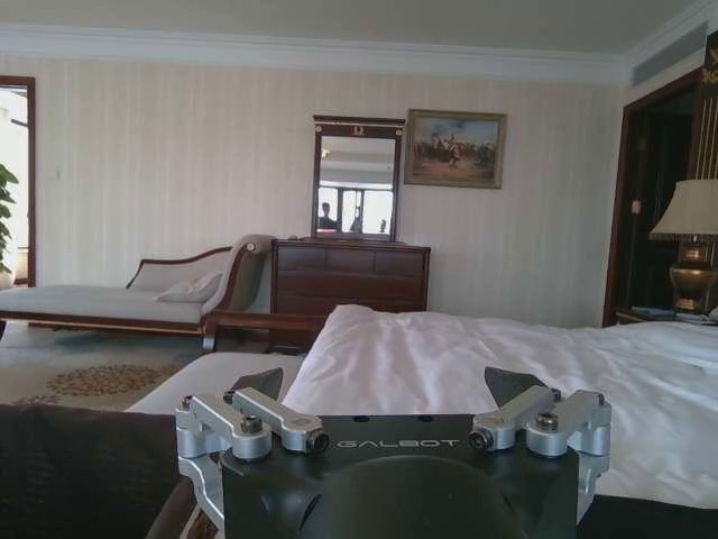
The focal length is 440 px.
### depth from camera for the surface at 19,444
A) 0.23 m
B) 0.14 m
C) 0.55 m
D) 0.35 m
C)

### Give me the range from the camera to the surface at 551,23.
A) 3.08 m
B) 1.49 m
A)

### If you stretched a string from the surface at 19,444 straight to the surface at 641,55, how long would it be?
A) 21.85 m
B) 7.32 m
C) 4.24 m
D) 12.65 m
C)

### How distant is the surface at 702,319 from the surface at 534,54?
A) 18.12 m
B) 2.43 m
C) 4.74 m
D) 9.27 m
B)

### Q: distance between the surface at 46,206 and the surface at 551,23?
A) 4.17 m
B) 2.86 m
A)

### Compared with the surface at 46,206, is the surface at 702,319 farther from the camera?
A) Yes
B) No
B)

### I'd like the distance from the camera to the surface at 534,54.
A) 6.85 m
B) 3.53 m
B)

